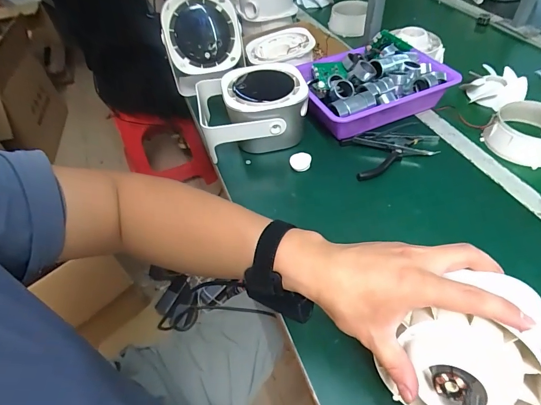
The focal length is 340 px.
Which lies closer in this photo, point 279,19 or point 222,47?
point 222,47

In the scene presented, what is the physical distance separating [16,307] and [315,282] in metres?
0.221

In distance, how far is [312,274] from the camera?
292mm

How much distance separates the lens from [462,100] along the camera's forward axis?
71.9 cm

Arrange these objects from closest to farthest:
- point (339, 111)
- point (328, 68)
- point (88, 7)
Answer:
point (339, 111), point (328, 68), point (88, 7)

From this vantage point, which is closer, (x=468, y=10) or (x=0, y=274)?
(x=0, y=274)

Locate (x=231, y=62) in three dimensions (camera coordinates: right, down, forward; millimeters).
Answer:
(-81, -291, 706)

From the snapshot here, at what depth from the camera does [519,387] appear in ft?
0.858

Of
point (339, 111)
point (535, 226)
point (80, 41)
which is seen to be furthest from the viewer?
point (80, 41)

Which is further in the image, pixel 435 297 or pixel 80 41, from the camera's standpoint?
pixel 80 41

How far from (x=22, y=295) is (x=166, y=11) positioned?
0.568 metres

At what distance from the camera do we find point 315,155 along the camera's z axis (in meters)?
0.601

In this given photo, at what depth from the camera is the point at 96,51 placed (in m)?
1.240

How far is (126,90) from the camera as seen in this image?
4.342 ft

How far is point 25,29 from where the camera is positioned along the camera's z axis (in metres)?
1.957

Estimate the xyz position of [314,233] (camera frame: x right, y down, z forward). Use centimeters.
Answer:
(4.2, 3.0, 32.7)

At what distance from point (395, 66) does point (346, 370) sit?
547mm

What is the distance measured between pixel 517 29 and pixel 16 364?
119.2 centimetres

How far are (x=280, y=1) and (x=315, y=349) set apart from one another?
0.764 meters

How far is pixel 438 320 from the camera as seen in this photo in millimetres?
277

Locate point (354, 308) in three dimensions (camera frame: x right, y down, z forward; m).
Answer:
(0.069, 0.087, 0.279)

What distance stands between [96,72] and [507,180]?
1368 mm

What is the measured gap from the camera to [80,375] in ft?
0.889
